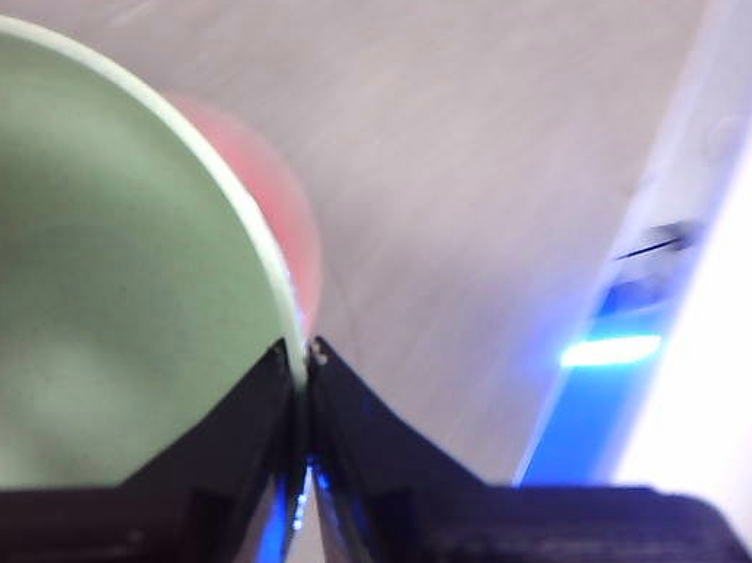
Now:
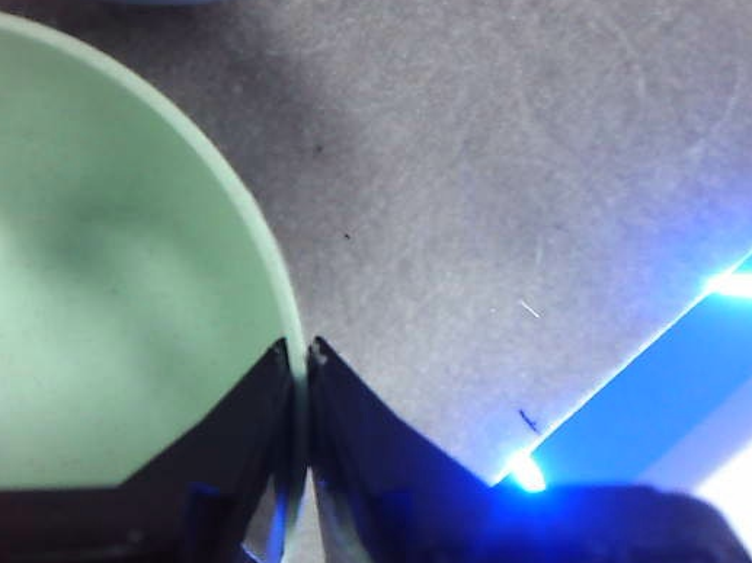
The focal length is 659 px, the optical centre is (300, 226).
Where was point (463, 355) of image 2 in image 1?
hidden
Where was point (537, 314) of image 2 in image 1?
hidden
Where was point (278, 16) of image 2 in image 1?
hidden
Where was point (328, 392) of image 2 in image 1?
on the gripper
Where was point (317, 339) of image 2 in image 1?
on the gripper
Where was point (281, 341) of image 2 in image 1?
on the gripper
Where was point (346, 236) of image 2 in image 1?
hidden
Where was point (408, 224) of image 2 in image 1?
hidden
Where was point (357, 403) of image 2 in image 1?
on the gripper
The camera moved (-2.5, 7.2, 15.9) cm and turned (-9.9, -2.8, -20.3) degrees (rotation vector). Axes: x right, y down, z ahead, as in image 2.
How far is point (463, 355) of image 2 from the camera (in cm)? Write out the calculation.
Same point in image 1: hidden, so can't triangulate
Depth ≈ 19.9 cm
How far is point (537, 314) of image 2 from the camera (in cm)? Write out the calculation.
Same point in image 1: hidden, so can't triangulate
Depth ≈ 19.8 cm
